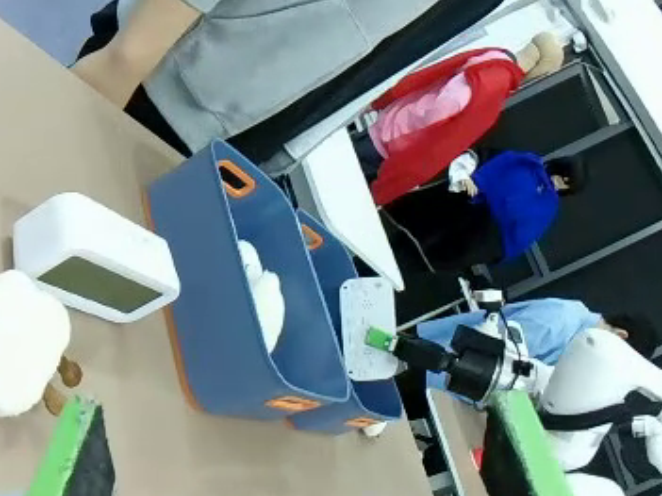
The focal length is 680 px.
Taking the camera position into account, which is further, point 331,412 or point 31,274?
point 331,412

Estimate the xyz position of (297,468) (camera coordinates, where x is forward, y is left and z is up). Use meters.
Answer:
(0.760, 0.038, -0.254)

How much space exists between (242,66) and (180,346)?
363 millimetres

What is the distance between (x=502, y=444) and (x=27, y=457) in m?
0.366

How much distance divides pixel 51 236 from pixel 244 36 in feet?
1.401

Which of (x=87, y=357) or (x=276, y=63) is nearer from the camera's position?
(x=87, y=357)

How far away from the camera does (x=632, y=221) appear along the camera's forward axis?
15.170 ft

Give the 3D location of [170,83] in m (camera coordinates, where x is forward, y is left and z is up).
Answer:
(0.823, 0.200, 0.205)

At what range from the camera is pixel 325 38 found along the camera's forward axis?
0.791 m

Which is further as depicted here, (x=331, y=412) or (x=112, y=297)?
(x=331, y=412)

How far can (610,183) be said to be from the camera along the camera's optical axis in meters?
4.792

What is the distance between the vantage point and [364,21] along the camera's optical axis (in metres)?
0.784

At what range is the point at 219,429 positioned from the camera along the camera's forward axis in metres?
0.643

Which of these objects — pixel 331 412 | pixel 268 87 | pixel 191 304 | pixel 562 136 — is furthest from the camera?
pixel 562 136

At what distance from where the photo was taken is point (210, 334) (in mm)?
611

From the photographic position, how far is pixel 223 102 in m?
0.836

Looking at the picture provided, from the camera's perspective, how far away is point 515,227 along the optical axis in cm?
292.2

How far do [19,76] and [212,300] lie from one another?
27.2cm

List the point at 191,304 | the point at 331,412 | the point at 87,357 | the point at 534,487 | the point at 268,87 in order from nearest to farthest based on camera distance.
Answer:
1. the point at 534,487
2. the point at 87,357
3. the point at 191,304
4. the point at 331,412
5. the point at 268,87

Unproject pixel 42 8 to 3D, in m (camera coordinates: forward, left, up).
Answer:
(2.240, 1.050, 0.874)

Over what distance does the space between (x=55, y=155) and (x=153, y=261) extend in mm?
152

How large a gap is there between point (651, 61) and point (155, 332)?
510.3 centimetres

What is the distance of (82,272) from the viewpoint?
0.467 m
